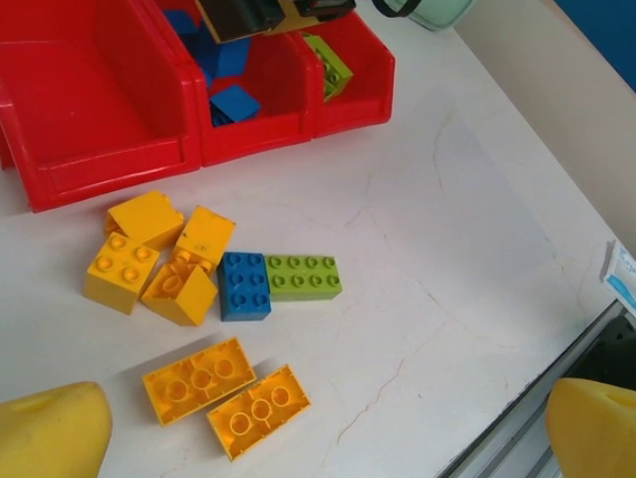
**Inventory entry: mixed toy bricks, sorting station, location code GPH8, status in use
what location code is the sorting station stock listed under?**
It's listed under location code GPH8.

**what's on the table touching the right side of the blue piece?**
a lime green toy brick

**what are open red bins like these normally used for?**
They're normally used for storing and sorting small parts.

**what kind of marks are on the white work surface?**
It has thin, irregular brownish lines that look like cracks.

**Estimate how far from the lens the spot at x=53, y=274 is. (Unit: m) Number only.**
0.278

